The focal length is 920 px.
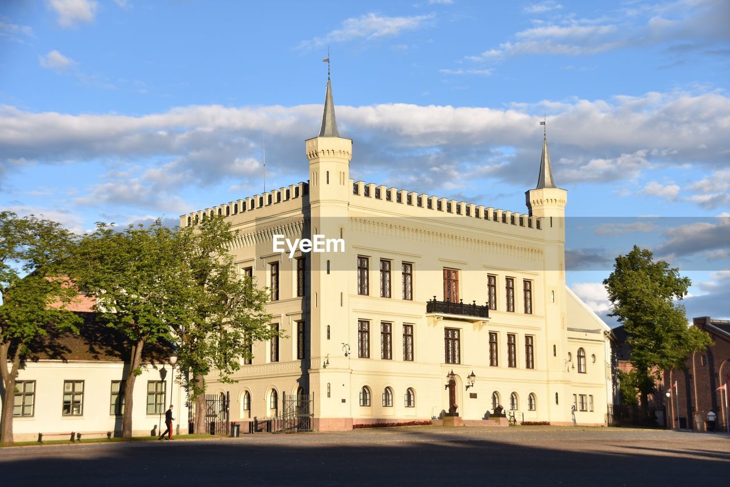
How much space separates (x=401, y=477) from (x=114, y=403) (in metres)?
27.7

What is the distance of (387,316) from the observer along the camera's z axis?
179 ft

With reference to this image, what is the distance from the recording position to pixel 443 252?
57938mm

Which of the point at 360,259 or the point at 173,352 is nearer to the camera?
the point at 173,352

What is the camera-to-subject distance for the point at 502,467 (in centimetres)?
2220

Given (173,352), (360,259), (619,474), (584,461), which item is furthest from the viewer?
(360,259)

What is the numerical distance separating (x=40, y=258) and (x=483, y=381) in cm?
2968

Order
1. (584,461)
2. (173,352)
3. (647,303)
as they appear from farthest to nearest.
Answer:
(647,303)
(173,352)
(584,461)

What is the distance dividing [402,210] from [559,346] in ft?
52.5

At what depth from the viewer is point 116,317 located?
1625 inches

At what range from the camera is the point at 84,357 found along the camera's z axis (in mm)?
42875

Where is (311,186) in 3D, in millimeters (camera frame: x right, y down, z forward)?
(-3061, -3273, 52875)

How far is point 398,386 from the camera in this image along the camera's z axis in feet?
178

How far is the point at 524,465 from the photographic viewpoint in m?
23.0

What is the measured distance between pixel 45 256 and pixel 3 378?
5.44 m

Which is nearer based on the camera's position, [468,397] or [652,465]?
[652,465]

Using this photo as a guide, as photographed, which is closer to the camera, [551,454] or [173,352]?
[551,454]

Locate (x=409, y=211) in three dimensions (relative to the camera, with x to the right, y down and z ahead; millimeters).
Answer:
(2708, -1957, 56438)

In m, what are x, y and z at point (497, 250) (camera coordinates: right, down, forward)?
(8.79, 0.49, 61.34)

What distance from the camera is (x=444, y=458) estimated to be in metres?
25.8

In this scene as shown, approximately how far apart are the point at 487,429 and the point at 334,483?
33513 mm

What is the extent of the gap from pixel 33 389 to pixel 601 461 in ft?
89.1

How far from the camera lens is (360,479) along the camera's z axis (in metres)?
18.7
